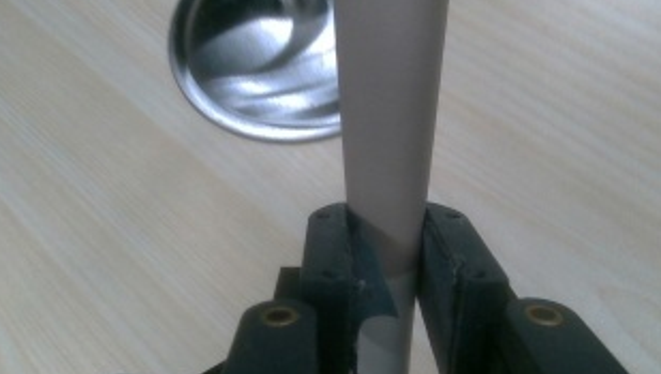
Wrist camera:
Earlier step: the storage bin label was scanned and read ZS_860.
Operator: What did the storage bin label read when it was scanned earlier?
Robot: The storage bin label read ZS_860.
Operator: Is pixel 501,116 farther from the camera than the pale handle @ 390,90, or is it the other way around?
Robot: Pixel 501,116.
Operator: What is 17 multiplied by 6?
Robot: 17 multiplied by 6 is 102.
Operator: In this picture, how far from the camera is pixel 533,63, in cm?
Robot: I'd say 22.8cm.
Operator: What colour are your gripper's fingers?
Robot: Your gripper's fingers are black.
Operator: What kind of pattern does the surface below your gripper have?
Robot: A streaky wood grain
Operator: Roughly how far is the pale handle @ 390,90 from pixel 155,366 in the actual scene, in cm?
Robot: Looks like 17.7cm.
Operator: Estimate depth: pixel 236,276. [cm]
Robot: About 20.7cm from the camera.
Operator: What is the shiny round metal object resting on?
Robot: It is resting on a surface that looks like pale wood.
